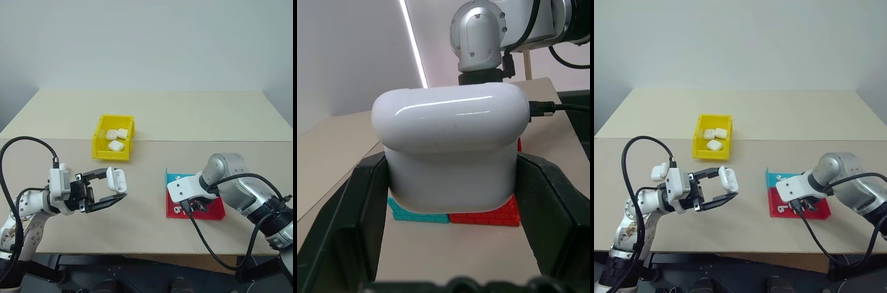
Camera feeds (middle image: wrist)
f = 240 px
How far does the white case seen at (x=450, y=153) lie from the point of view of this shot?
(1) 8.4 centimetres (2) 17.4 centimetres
1

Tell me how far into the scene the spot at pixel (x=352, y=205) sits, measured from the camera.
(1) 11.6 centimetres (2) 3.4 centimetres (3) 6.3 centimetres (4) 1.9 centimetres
3

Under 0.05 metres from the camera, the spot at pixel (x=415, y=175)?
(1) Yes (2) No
2

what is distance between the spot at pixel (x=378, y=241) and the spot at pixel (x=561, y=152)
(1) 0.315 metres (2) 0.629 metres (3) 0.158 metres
1

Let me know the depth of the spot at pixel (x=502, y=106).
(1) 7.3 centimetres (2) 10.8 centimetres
1

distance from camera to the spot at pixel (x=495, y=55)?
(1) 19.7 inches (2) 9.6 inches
2

